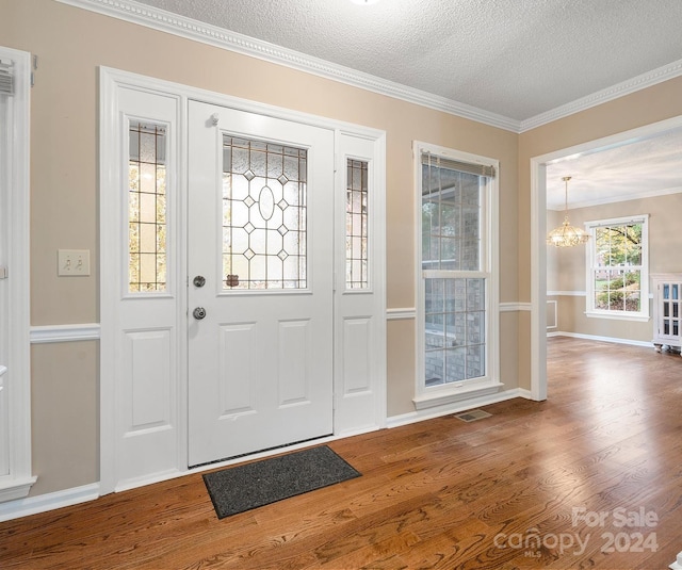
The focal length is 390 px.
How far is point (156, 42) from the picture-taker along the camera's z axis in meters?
2.20

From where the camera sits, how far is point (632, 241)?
22.3 ft

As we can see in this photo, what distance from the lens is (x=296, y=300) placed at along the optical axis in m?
2.61

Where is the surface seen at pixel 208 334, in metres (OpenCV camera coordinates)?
(-0.79, 0.29, 2.33)

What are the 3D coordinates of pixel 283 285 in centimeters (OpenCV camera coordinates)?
(-38, 0, 259)

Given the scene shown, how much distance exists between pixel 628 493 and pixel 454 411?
1384 mm

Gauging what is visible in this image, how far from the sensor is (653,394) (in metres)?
3.84

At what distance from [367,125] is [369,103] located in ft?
0.56

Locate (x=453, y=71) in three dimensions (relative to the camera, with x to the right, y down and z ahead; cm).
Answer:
(81, -154, 281)

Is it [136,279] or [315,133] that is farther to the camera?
[315,133]

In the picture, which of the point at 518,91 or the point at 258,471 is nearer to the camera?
the point at 258,471

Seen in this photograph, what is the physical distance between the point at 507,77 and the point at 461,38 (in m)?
0.67

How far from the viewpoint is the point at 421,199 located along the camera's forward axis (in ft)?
10.3

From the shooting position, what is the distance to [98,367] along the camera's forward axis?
205cm

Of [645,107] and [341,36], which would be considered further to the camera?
[645,107]

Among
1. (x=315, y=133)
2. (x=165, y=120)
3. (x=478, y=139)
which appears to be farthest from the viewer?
(x=478, y=139)

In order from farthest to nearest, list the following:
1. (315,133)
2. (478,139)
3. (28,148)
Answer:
(478,139) → (315,133) → (28,148)

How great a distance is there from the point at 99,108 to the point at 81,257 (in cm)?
79

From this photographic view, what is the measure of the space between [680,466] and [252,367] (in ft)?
8.79

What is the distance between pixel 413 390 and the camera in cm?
310

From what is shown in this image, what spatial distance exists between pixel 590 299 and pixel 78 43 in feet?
27.1

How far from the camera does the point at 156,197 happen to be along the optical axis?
2209 mm

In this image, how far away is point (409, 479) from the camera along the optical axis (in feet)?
7.25
